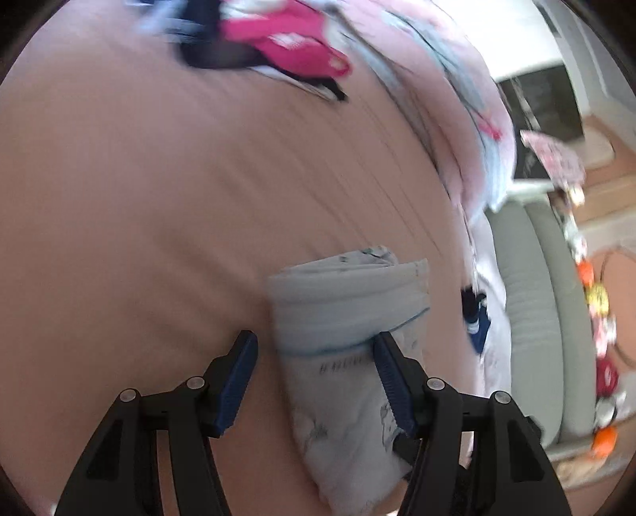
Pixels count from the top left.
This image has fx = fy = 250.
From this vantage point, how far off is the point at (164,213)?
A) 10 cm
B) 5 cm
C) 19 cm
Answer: A) 10 cm
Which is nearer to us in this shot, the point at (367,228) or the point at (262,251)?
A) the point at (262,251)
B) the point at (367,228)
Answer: A) the point at (262,251)
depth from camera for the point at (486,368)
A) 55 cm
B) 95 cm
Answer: A) 55 cm
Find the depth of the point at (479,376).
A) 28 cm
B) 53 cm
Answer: B) 53 cm
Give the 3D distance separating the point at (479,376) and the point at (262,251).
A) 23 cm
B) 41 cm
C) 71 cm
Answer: C) 71 cm
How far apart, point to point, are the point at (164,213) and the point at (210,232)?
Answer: 3 cm
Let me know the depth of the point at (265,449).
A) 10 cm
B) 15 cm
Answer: A) 10 cm
